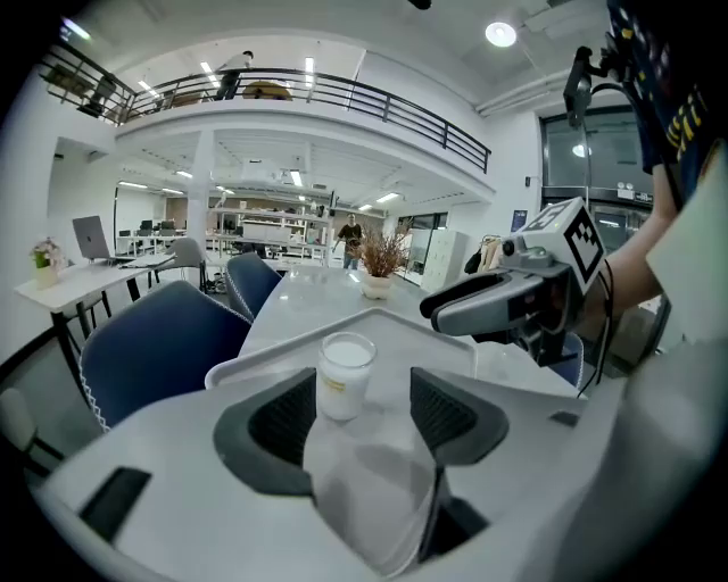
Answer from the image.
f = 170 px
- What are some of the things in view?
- There are blue chairs, white tables, a laptop, a tray, a glass with something white in it, potted plants and a gripper.
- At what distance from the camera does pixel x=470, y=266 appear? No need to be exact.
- About 3.1 m
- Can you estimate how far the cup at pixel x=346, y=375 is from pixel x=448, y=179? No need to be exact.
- About 3.6 m
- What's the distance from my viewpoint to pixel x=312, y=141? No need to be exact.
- About 2.1 m
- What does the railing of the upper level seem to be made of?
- It seems to be made of dark metal.
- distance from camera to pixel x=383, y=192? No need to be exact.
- About 4.6 m
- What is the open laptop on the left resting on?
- The laptop is resting on a white table.
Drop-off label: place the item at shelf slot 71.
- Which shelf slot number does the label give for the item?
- Slot 71
